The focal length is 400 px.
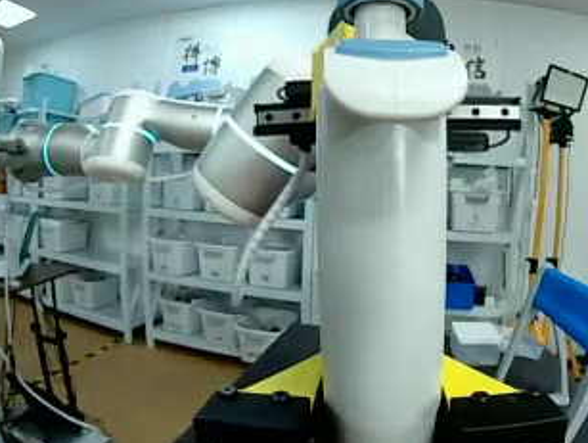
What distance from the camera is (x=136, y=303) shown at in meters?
2.898

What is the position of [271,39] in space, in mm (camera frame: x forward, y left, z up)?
(2864, 224, 1368)

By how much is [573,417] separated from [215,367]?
238.3 cm

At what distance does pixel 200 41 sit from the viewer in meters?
3.041

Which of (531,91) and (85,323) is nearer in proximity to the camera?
(531,91)

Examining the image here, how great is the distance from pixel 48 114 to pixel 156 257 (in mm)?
1861

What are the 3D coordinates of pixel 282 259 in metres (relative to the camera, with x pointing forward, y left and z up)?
(2.365, 0.070, -0.222)

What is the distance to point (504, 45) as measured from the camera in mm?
2361

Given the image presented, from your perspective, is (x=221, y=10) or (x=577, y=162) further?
(x=221, y=10)

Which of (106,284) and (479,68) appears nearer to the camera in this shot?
(479,68)

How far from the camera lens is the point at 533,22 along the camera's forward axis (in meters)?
2.283

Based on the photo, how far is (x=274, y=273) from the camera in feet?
7.830

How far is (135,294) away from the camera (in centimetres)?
284.4

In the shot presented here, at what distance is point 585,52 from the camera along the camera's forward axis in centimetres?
217.8

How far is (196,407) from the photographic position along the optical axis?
6.359ft

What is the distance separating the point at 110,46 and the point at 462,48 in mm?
3130

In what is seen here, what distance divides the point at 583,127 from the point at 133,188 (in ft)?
10.797
